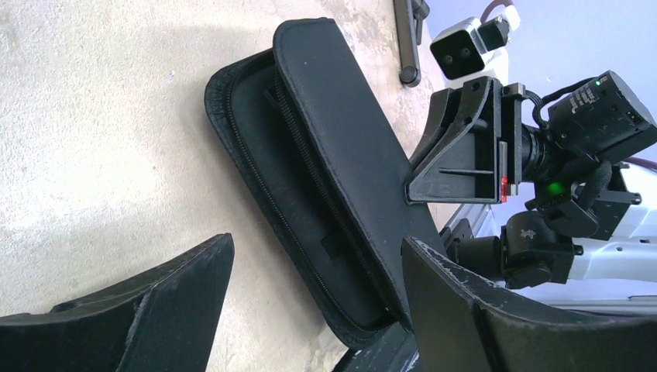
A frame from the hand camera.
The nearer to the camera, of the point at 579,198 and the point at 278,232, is the point at 278,232.
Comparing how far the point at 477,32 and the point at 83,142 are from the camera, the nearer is the point at 83,142.
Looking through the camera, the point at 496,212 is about 29 inches away.
